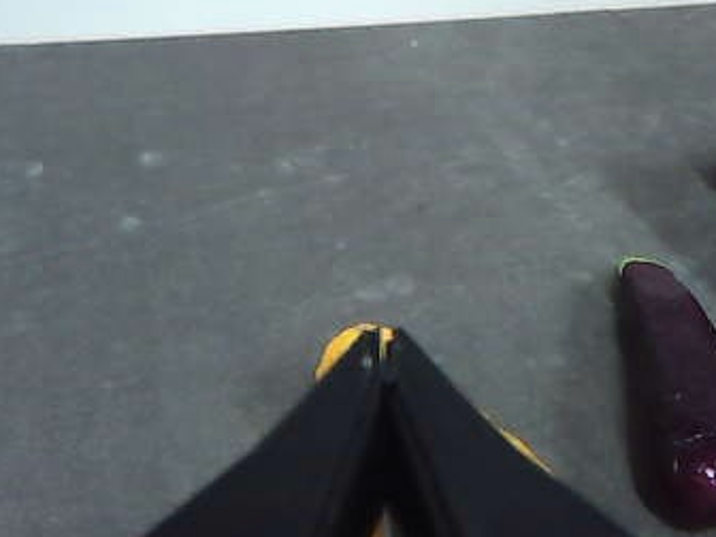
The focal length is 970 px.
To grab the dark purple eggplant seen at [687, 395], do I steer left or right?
right
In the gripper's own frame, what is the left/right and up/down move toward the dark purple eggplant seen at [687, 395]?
right 117 millimeters / down 141 millimeters
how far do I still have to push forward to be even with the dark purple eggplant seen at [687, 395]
approximately 203 millimeters
